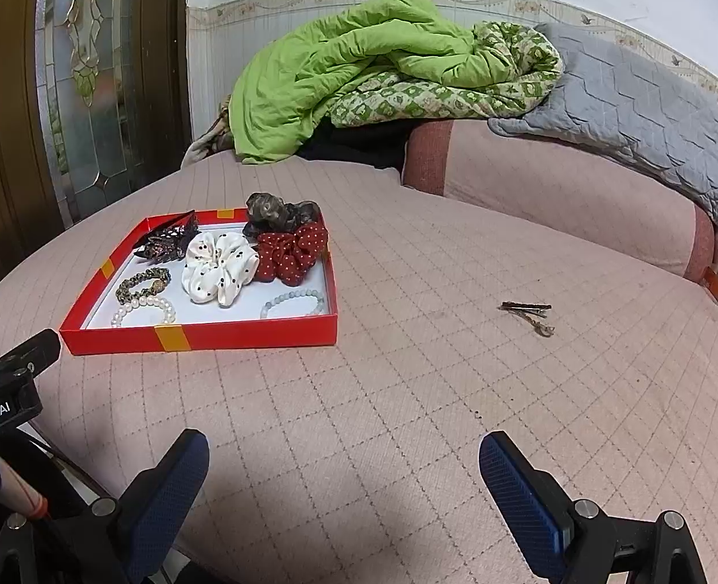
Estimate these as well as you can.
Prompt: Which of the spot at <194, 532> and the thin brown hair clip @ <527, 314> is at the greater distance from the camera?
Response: Of the spot at <194, 532> and the thin brown hair clip @ <527, 314>, the camera is farther from the thin brown hair clip @ <527, 314>.

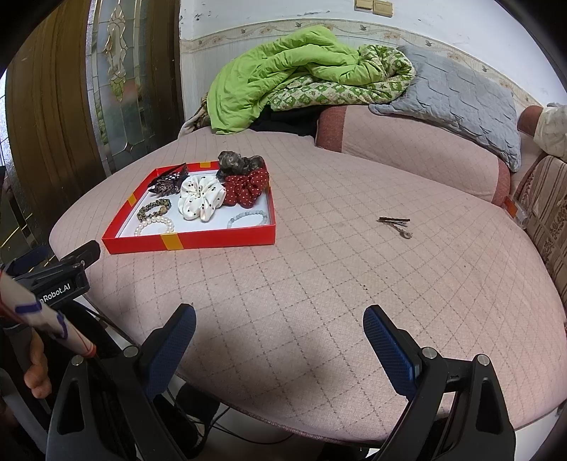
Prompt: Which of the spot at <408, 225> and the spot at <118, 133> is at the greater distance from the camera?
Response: Of the spot at <408, 225> and the spot at <118, 133>, the camera is farther from the spot at <118, 133>.

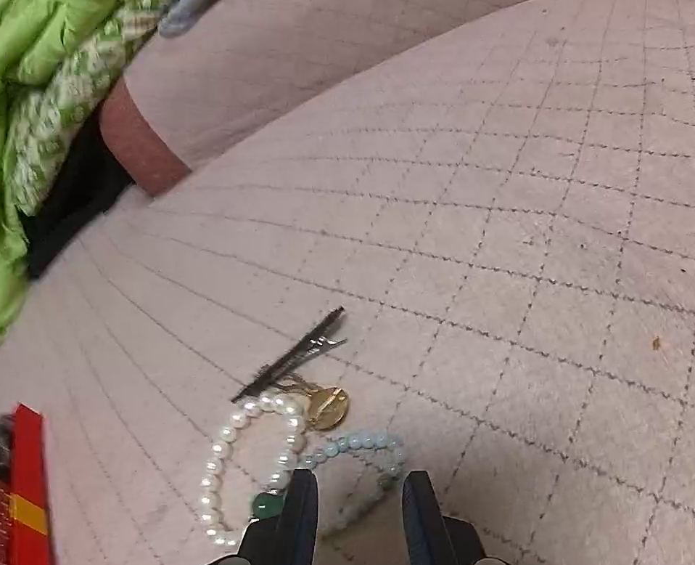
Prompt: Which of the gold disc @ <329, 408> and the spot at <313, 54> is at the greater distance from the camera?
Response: Of the gold disc @ <329, 408> and the spot at <313, 54>, the camera is farther from the spot at <313, 54>.

